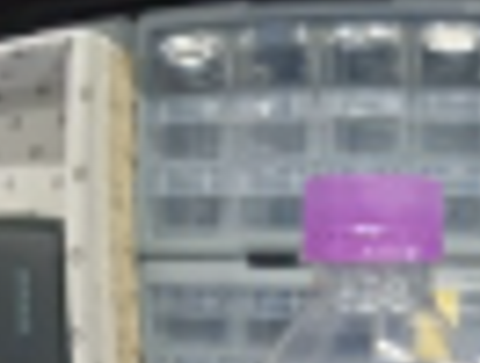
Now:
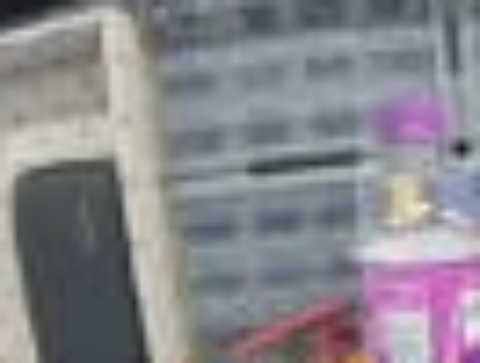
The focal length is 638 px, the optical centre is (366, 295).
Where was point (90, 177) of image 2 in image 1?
[36, 240]
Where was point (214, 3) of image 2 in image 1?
[230, 39]
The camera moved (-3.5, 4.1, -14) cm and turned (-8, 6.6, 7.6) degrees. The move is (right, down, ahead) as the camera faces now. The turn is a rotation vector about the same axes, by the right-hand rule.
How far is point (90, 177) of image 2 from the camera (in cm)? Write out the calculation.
Match in image 1: (36, 240)
Lens distortion: too large to triangulate
Depth ≈ 46.7 cm
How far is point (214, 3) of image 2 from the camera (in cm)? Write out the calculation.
Match in image 1: (230, 39)
Lens distortion: too large to triangulate
Depth ≈ 52.0 cm
